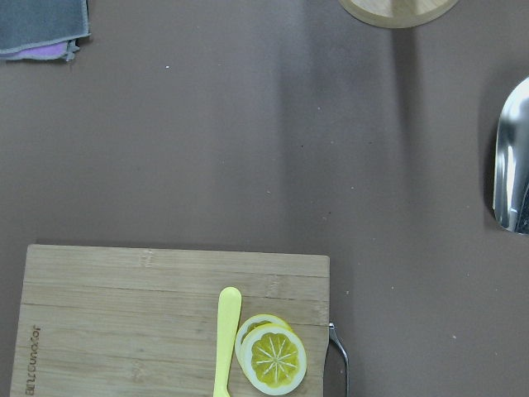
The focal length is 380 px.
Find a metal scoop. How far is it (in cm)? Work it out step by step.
Location: (511, 178)
Opposite edges: (510, 94), (510, 230)
Apparent size = 230 − 94 = 136 px
Actual size ≈ 12.2 cm
Distance from the camera = focal length × actual size / apparent size = 380 × 12.2 / 136 = 34.1 cm
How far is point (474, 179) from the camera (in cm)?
37.0
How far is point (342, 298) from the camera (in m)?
0.374
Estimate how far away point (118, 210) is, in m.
0.426
